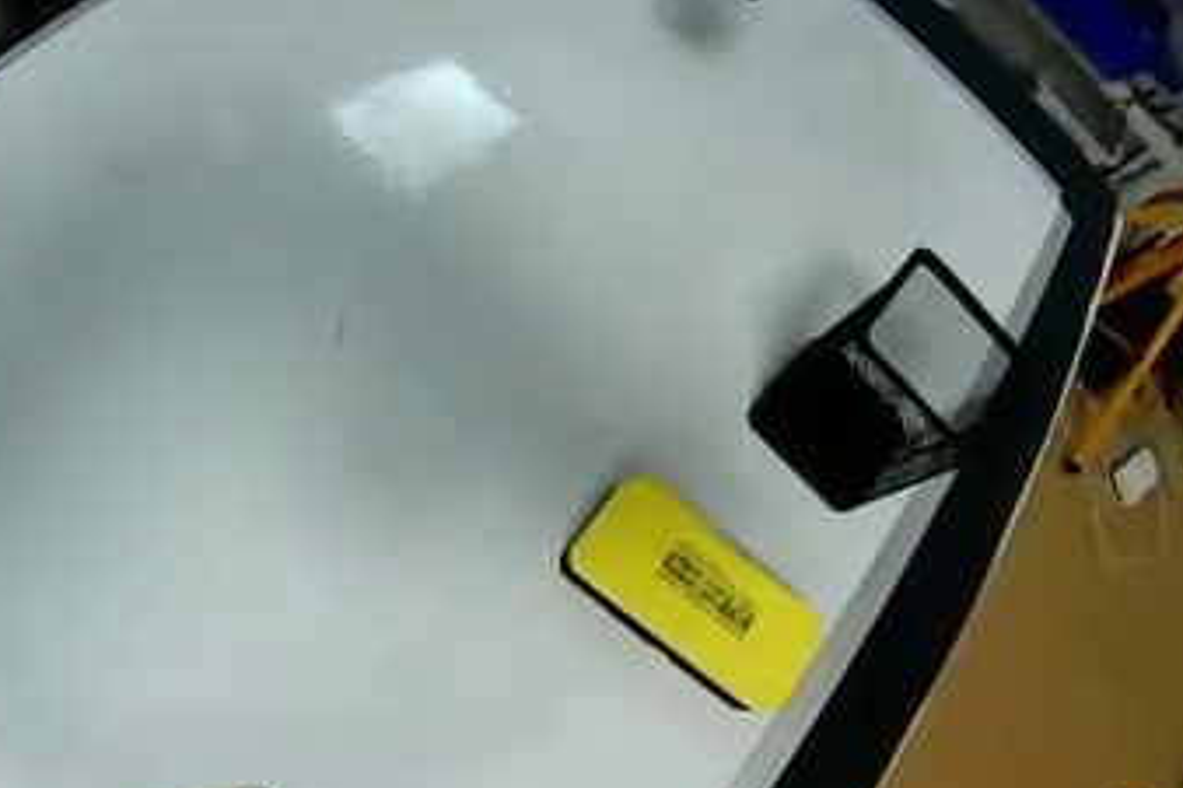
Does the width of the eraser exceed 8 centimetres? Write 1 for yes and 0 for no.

0

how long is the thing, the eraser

11.2 centimetres

